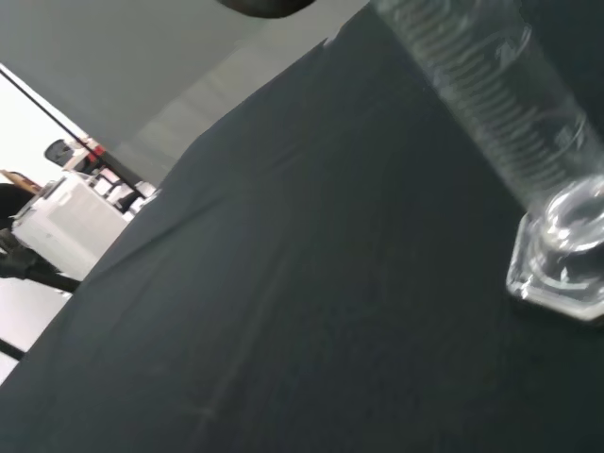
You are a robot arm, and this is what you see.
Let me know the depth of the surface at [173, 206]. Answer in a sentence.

Seen from the camera, the surface at [173, 206] lies at a depth of 70.6 centimeters.

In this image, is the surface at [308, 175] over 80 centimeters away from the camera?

no

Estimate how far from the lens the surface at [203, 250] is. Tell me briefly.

The depth of the surface at [203, 250] is 48.7 centimeters.

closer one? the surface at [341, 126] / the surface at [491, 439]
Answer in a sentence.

Depth-wise, of the surface at [341, 126] and the surface at [491, 439], the nearer is the surface at [491, 439].

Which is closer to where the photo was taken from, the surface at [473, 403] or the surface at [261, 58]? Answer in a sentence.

Measured from the camera, the closer of the surface at [473, 403] and the surface at [261, 58] is the surface at [473, 403].

